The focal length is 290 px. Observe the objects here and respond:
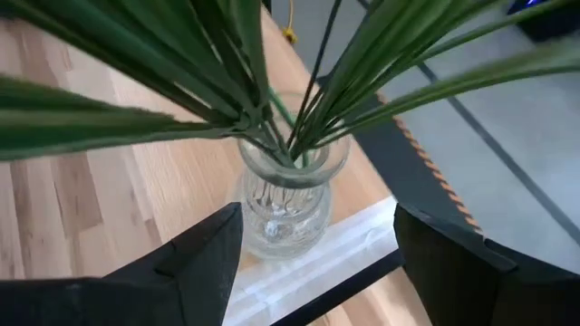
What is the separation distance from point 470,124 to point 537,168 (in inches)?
16.57

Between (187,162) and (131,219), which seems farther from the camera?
(131,219)

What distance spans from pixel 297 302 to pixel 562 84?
8.581ft

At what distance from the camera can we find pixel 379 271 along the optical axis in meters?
0.204

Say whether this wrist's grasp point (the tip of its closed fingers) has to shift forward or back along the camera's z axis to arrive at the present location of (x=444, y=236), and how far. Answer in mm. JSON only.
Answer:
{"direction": "back", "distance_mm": 33}

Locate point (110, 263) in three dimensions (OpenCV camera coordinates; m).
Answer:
(-0.221, 0.119, 0.346)

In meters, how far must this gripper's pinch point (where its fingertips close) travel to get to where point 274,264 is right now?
0.136

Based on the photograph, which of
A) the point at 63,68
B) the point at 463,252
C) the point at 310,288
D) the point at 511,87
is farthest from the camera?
the point at 511,87

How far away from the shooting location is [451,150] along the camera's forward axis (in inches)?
63.47

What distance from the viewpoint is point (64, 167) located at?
0.395 metres

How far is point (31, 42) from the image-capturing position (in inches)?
19.23

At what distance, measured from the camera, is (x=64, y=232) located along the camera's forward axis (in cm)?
35.6

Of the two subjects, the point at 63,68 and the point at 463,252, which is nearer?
the point at 463,252

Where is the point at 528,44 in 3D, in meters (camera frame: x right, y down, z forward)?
(1.704, -0.868, 2.124)

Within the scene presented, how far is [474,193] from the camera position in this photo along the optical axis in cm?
149.3

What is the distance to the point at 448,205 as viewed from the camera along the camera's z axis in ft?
4.786

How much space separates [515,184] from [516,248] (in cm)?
36.4

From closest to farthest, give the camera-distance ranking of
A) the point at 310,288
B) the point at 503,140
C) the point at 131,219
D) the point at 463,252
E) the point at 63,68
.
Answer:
1. the point at 463,252
2. the point at 310,288
3. the point at 131,219
4. the point at 63,68
5. the point at 503,140

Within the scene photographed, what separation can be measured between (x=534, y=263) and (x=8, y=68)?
66.2cm

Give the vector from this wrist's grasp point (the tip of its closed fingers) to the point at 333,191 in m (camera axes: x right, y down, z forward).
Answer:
(0.023, 0.007, 0.155)

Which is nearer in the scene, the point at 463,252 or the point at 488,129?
the point at 463,252

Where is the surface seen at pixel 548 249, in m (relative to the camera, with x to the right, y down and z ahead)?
(1.207, 0.412, 1.386)

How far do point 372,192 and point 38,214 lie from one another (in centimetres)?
40.4

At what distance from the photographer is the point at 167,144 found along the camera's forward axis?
0.267 metres

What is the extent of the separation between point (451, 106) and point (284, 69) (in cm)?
174.5

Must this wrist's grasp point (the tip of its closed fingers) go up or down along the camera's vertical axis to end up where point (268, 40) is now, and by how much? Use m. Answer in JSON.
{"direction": "up", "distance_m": 0.165}

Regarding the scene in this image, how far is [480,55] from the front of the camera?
2.001m
